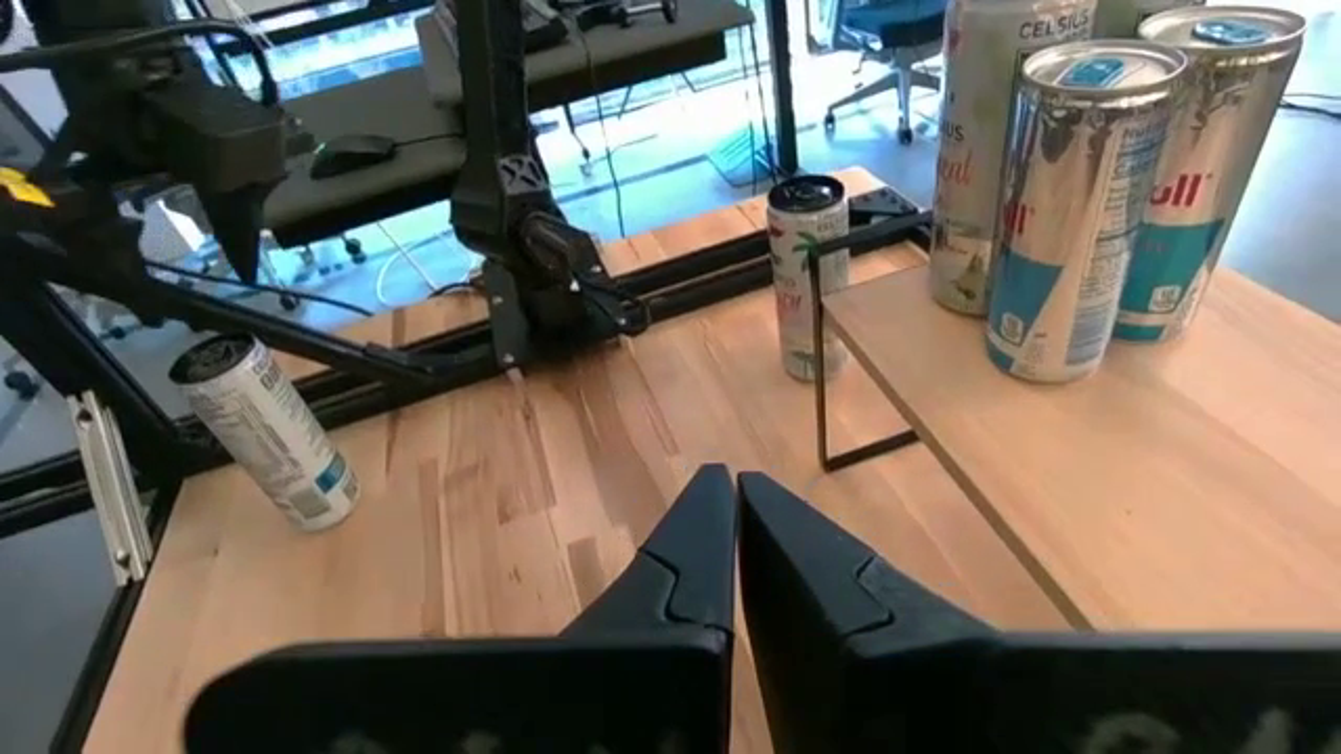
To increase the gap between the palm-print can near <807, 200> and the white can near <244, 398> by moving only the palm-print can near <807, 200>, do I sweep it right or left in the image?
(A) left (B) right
(B)
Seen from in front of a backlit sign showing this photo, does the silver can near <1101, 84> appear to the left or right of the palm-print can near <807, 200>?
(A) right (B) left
(A)
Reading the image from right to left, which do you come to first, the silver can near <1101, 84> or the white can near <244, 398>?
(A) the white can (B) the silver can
(B)
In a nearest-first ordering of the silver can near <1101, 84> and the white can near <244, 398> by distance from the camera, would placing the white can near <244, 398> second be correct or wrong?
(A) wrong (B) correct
(B)
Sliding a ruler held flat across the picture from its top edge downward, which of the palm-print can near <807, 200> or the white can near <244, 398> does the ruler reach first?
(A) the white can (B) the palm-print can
(B)
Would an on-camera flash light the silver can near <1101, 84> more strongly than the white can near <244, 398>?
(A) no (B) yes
(B)
